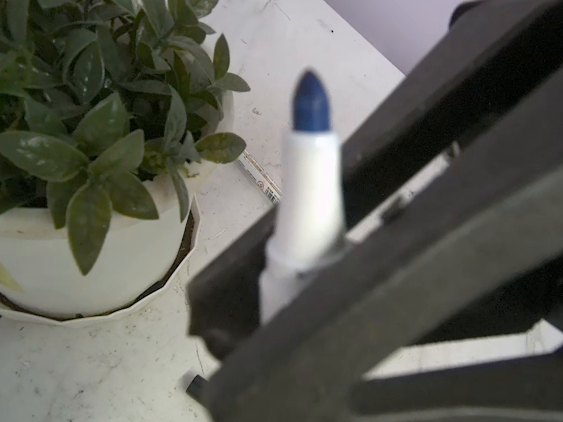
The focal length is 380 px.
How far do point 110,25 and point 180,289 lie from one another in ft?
0.594

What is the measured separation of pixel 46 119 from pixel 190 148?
5.2 centimetres

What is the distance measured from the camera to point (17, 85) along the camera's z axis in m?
0.143

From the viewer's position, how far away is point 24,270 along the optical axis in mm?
204

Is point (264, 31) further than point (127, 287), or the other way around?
point (264, 31)

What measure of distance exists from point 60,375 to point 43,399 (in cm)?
1.4

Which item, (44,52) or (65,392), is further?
(65,392)

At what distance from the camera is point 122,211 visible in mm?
140

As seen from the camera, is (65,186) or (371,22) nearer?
(65,186)

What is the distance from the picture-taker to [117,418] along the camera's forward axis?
9.61 inches

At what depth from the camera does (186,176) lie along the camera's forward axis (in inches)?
6.74

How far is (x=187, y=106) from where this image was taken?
0.189 meters

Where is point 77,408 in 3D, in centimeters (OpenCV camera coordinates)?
(-12.4, 11.4, 24.2)

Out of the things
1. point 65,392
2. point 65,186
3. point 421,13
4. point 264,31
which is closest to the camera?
point 65,186

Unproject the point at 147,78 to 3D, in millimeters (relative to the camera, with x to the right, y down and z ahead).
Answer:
(-56, -52, 172)

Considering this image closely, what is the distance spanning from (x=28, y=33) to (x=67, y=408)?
0.200 m

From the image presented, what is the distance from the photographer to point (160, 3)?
6.71 inches

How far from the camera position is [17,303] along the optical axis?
25.4cm

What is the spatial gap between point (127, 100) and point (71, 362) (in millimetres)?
172

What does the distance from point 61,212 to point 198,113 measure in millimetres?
78

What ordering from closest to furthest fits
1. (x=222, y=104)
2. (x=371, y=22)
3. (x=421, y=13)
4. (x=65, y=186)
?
(x=65, y=186) < (x=222, y=104) < (x=421, y=13) < (x=371, y=22)

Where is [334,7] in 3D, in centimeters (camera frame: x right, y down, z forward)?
(9.7, -33.5, 68.7)

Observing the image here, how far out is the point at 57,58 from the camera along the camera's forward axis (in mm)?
155
